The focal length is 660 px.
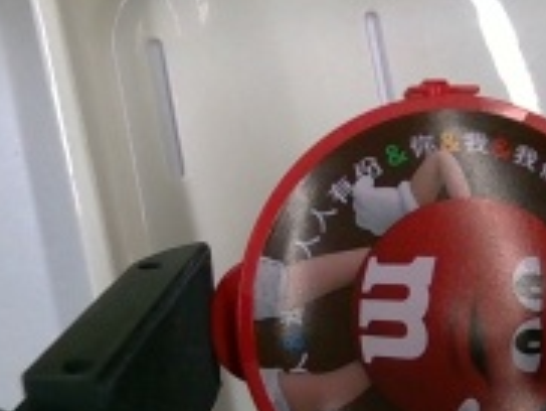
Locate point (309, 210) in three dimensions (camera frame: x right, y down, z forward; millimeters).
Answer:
(5, 1, 78)

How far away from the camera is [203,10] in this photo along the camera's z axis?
0.173 metres

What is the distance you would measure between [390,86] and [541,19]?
4.7 cm

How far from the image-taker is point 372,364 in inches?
2.97

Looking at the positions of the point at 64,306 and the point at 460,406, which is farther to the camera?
the point at 64,306

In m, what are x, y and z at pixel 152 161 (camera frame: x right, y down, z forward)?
(-0.029, -0.011, 0.170)

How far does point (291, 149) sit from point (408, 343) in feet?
0.330

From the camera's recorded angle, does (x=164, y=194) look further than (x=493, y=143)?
Yes

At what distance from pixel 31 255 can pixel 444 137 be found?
12.4cm

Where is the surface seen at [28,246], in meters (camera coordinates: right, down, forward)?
(-0.058, 0.010, 0.171)

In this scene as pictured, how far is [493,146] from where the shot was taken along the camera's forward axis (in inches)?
3.01

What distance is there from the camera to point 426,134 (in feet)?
0.252

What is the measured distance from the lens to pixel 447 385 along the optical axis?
0.245 feet

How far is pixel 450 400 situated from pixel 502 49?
0.405 ft

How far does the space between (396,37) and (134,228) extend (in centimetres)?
8.2

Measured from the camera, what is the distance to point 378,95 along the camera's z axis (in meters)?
0.171

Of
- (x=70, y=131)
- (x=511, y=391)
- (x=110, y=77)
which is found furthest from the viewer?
(x=110, y=77)

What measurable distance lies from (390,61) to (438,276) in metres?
0.108

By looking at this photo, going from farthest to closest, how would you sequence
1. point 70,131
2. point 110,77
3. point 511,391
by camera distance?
1. point 110,77
2. point 70,131
3. point 511,391

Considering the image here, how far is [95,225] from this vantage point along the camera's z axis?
0.131m

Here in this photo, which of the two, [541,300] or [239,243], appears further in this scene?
[239,243]

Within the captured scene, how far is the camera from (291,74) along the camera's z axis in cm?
17.2

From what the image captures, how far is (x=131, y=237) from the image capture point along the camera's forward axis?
0.159 metres
